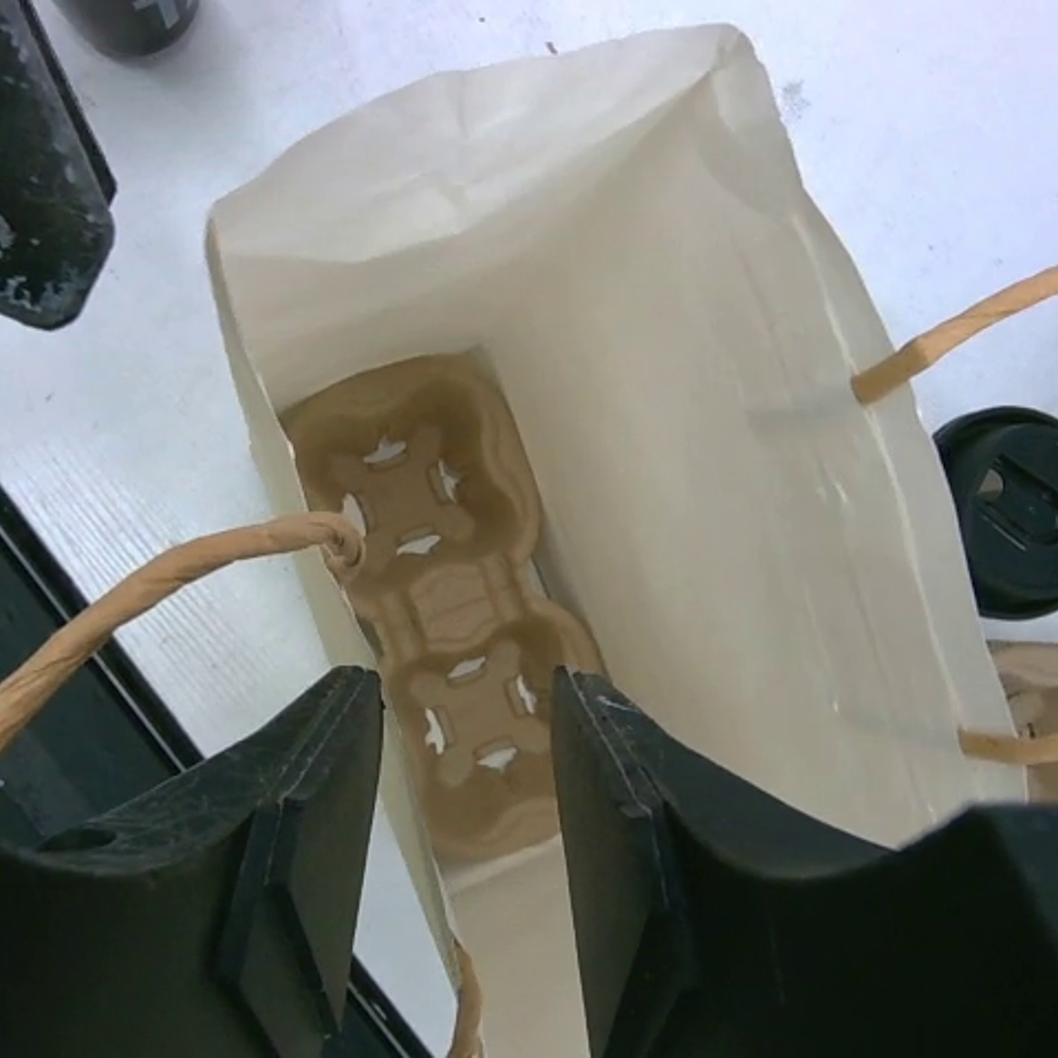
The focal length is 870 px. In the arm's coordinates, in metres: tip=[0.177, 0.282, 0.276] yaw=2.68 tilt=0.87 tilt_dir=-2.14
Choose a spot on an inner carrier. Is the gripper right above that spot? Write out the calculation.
Inner carrier: at (439, 596)
Going straight down, the gripper lands at: (391, 564)
Gap right in the picture ≈ 0.021 m
Gap up in the picture ≈ -0.014 m
Picture right, in the arm's axes = (cos(yaw), sin(yaw)) = (cos(2.68), sin(2.68)) = (-0.895, 0.445)
Picture up, in the arm's axes = (-sin(yaw), cos(yaw)) = (-0.445, -0.895)
Move = gap right · picture right + gap up · picture up = 0.021 · (-0.895, 0.445) + (-0.014) · (-0.445, -0.895) = (-0.013, 0.022) m
New position = tip + move = (0.177, 0.282) + (-0.013, 0.022) = (0.164, 0.304) m
Distance to move = √((-0.013)² + 0.022²) = 0.026 m
Lined up (within 0.02 m)? 0.026 ≥ 0.02, so no
